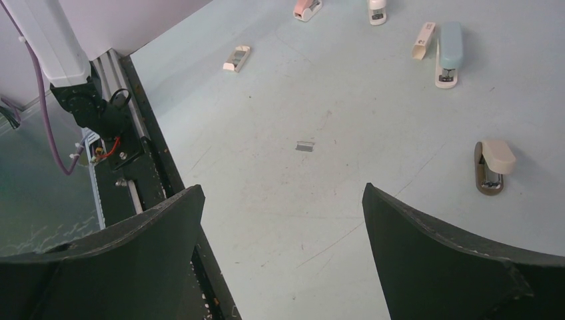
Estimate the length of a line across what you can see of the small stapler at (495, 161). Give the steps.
True size ≈ 6.6 cm
Opposite edges: (495, 140), (495, 195)
Size in pixels = 195 - 140 = 55 px
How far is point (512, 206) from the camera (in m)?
0.335
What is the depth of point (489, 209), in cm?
34.0
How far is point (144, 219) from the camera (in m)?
0.098
